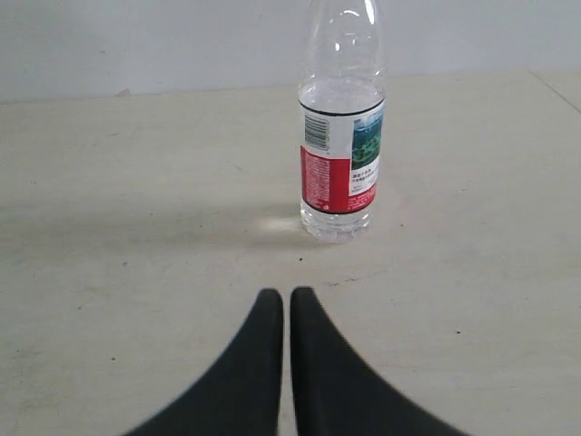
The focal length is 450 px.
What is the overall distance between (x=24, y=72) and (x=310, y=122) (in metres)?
0.51

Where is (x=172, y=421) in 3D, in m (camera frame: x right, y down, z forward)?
(-0.016, 0.031, 0.062)

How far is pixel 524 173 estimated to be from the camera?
459 millimetres

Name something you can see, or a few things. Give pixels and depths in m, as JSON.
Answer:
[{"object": "bottle", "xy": [342, 154], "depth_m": 0.328}]

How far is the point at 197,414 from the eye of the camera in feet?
0.21

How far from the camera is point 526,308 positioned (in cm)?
32.7

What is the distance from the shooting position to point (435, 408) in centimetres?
27.2

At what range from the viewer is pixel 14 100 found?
66.5 centimetres

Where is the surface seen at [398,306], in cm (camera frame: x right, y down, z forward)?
(8.1, 8.0, 33.3)

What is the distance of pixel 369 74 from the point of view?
12.08 inches

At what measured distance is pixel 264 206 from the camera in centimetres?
43.7

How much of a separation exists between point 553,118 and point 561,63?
17.1 centimetres

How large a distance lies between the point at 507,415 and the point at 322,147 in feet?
0.68

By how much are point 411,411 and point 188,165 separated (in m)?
0.46

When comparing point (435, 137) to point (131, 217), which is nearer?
point (131, 217)

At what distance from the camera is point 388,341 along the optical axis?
0.31m

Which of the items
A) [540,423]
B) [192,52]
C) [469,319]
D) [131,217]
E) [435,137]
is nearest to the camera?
[540,423]

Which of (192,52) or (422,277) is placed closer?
(422,277)
